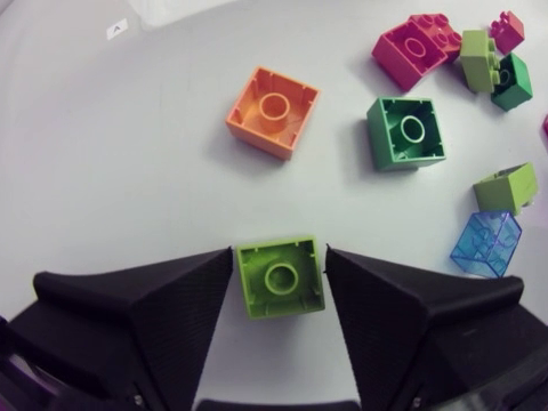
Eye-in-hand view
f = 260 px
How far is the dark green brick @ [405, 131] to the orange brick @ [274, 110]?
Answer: I get 0.065 metres.
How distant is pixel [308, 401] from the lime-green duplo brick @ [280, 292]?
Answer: About 0.081 metres, straight-line.
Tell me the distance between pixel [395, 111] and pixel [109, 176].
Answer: Looks like 0.158 metres.
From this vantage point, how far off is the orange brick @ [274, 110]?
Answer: It's roughly 0.113 metres from the lens.
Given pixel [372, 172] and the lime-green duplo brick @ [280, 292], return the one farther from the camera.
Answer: The farther one is pixel [372, 172].
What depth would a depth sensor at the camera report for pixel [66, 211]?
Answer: Depth: 0.125 metres.
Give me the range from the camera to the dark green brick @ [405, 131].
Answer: Approximately 0.111 metres.
